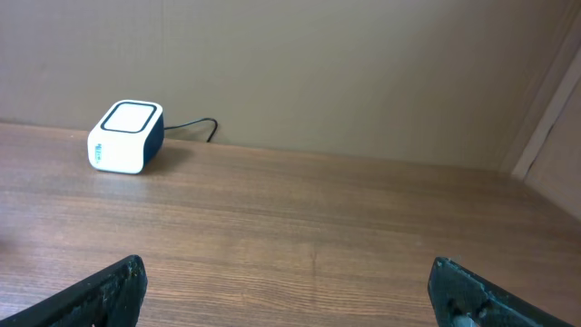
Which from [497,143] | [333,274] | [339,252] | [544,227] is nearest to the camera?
[333,274]

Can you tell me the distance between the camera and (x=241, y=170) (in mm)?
536

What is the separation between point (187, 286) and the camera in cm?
30.1

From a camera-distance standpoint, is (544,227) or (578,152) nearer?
(544,227)

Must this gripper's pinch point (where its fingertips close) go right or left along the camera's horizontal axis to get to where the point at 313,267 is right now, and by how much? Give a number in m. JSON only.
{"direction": "right", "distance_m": 0.031}

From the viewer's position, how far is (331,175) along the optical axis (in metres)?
0.557

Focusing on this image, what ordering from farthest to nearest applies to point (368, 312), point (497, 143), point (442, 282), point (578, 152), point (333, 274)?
point (497, 143) > point (578, 152) > point (333, 274) > point (368, 312) > point (442, 282)

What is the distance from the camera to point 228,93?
0.590m

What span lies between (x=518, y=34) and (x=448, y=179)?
0.298 meters

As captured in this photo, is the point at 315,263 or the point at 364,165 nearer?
the point at 315,263

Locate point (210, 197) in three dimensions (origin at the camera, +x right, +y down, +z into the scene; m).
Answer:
(-0.118, 0.053, 0.447)

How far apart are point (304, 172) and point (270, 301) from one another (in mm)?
294

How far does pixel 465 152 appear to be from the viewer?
647 millimetres

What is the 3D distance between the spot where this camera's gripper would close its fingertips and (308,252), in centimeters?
28.5

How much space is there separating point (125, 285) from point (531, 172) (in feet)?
2.612

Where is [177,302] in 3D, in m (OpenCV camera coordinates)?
(-0.107, 0.136, 0.284)

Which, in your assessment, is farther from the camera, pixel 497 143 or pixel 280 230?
pixel 497 143

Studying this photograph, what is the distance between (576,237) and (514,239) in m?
0.120

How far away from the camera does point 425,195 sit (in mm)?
531

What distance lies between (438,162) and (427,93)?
164mm

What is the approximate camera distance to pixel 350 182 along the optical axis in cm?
54.4

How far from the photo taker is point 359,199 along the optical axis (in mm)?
495

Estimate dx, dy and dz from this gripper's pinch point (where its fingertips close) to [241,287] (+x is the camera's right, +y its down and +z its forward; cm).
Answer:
(-4.8, 9.6, 21.4)

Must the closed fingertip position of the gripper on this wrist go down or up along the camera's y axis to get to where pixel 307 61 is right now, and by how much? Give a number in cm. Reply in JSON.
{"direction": "up", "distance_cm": 22.9}

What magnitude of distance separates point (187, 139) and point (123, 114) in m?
0.149

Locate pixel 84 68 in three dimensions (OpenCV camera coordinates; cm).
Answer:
(-39.5, -18.3, 56.8)

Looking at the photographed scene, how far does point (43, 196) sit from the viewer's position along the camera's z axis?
0.404 m
